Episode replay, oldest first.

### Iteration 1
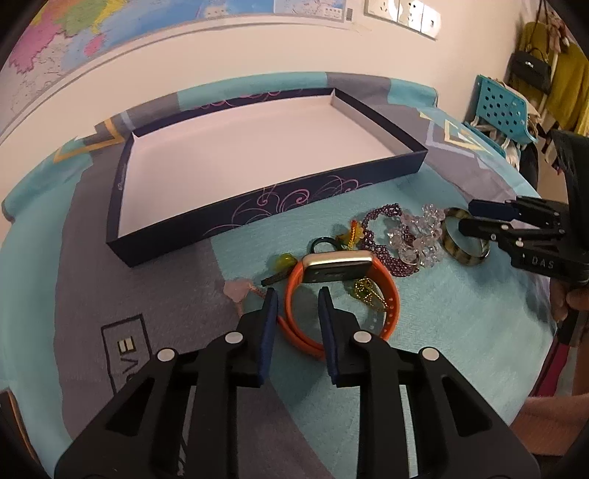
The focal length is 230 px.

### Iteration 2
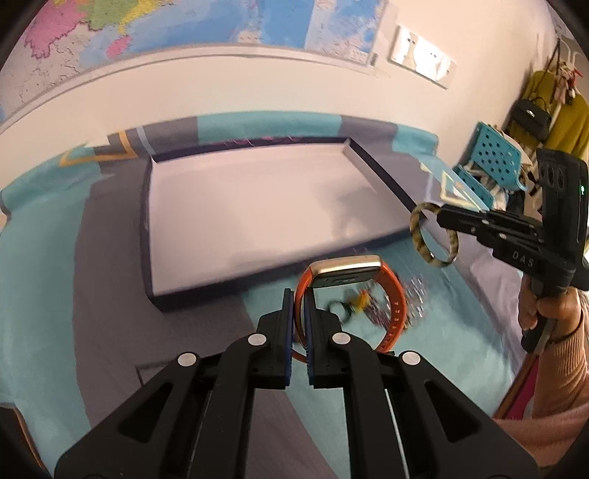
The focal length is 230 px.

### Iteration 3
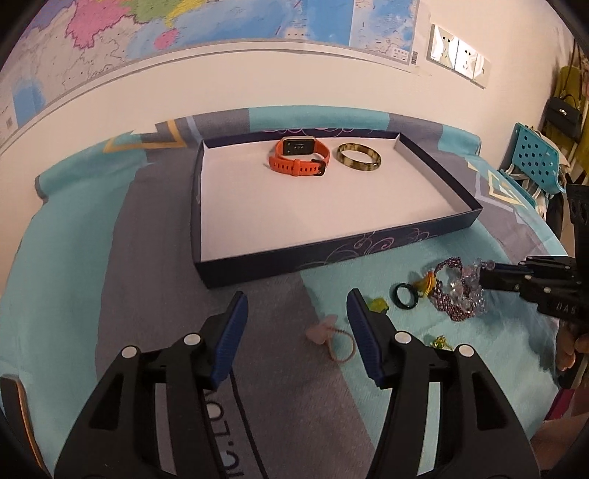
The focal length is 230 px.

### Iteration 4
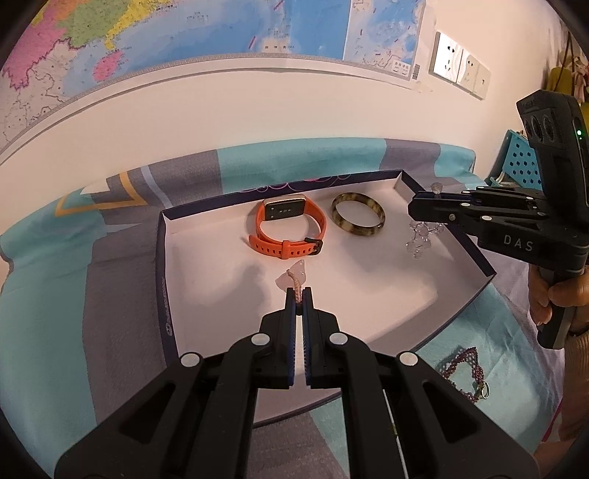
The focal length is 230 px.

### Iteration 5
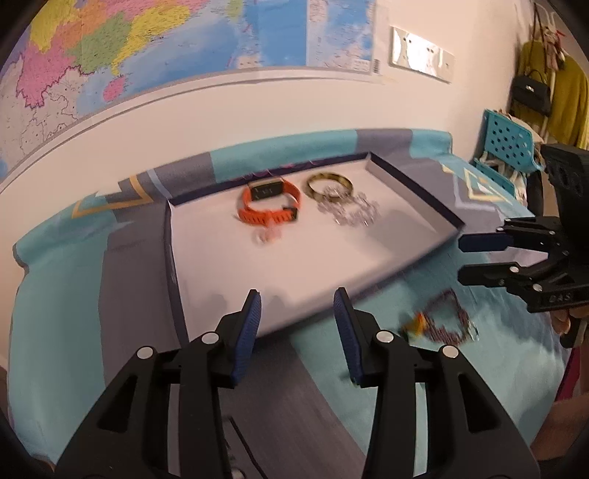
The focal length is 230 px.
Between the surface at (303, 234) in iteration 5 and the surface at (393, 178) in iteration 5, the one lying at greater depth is the surface at (393, 178) in iteration 5.
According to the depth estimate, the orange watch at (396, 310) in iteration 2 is 0.123 m from the camera.
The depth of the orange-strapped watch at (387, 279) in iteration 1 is 0.125 m.
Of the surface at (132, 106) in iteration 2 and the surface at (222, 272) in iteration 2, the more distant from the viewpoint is the surface at (132, 106) in iteration 2.
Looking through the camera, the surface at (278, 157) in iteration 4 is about 0.265 m away.
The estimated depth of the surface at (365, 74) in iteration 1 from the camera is 0.360 m.
